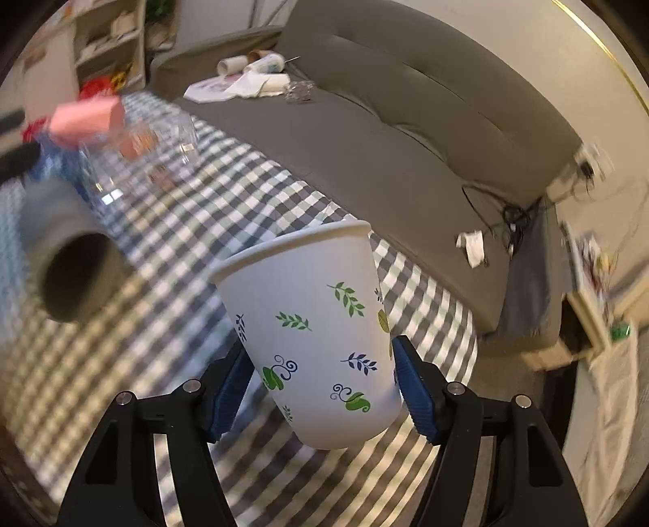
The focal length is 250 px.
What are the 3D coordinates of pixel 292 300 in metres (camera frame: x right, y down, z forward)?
(-0.010, 0.009, 0.080)

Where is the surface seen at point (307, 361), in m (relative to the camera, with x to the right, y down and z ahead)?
(-0.006, 0.031, 0.083)

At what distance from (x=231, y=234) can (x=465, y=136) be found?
815 millimetres

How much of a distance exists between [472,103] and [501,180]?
27.7 cm

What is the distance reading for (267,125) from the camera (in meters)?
0.569

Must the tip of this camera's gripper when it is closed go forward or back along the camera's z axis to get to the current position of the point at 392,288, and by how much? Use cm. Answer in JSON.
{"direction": "forward", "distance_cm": 6.9}

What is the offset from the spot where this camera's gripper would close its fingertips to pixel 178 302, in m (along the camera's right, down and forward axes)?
(-0.101, -0.016, 0.020)

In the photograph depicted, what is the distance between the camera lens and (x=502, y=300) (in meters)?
0.535

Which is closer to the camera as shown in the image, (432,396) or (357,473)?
(432,396)

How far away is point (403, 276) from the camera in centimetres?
20.5

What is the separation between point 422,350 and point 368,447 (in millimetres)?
88

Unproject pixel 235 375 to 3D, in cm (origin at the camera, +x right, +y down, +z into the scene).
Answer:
(-3.3, 3.8, 8.3)

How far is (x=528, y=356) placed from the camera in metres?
0.825

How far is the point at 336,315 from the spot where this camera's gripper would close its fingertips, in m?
0.050

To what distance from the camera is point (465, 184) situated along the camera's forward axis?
0.701 m

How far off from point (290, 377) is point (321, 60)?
1.016m

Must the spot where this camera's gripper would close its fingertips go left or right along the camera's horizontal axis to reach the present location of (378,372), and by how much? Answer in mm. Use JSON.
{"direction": "right", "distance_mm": 20}

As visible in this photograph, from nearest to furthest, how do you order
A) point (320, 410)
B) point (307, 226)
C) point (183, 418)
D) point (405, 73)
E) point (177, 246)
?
point (183, 418), point (320, 410), point (177, 246), point (307, 226), point (405, 73)

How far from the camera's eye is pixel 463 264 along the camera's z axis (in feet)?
1.755

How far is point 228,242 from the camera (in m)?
0.177

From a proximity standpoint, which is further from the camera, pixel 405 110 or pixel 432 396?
pixel 405 110

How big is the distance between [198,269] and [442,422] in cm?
17.0

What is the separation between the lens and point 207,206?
0.185 meters

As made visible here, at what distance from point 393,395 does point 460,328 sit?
14.2cm

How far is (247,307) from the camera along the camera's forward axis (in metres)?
0.083

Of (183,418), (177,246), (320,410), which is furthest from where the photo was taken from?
(177,246)

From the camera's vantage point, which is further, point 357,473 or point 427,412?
point 357,473
